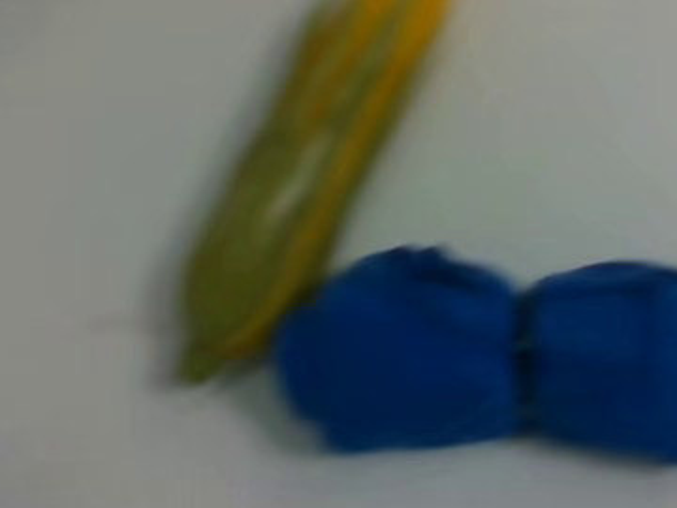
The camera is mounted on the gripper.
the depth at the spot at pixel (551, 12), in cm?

47.7

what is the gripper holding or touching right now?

no gripper visible, can't tell

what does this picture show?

a blurry view of a long green and yellow object and a bunched-up blue bundle that looks like cloth, both on a plain whitish surface.

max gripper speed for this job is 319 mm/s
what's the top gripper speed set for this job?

319 mm/s

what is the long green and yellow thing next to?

it's next to the blue bundle that looks like cloth.

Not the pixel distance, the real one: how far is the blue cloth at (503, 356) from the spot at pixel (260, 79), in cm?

17.4

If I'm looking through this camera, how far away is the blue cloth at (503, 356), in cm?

38.3

